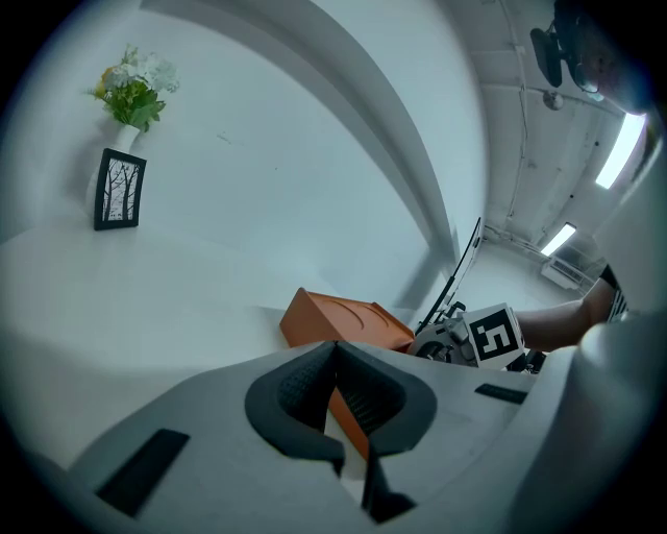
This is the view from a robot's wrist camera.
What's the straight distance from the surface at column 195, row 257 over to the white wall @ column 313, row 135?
0.639 metres.
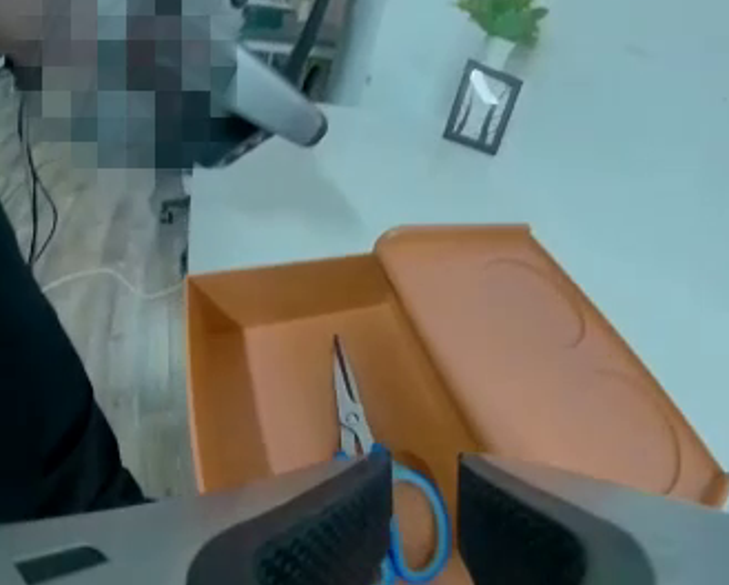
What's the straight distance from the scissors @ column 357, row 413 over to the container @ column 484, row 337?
0.109 metres.
